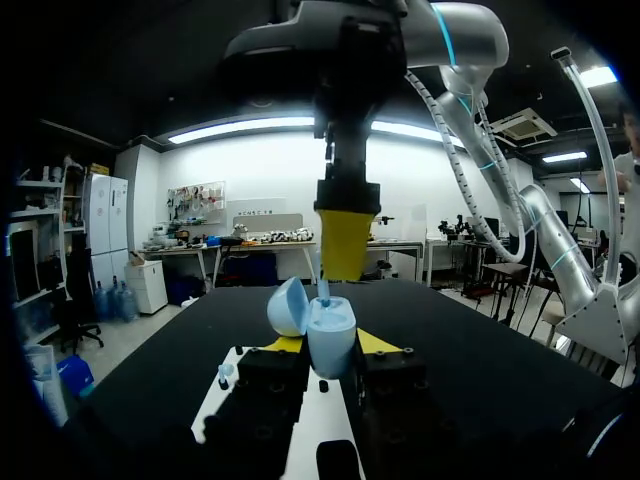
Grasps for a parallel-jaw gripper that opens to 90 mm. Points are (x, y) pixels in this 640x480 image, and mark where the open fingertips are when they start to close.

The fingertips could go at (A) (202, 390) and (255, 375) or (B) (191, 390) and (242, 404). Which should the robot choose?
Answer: A

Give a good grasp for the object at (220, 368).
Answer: [[205, 375], [252, 388]]

